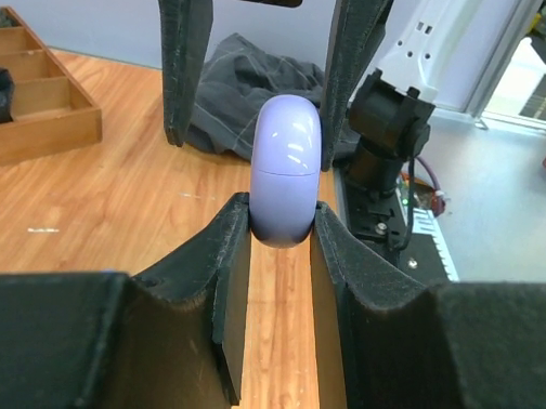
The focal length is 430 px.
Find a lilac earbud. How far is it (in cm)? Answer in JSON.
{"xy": [287, 149], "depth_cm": 12.0}
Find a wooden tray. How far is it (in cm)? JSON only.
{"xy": [14, 141], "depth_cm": 44.7}
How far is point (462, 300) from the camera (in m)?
0.033
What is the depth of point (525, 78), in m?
1.635
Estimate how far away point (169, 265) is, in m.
0.086
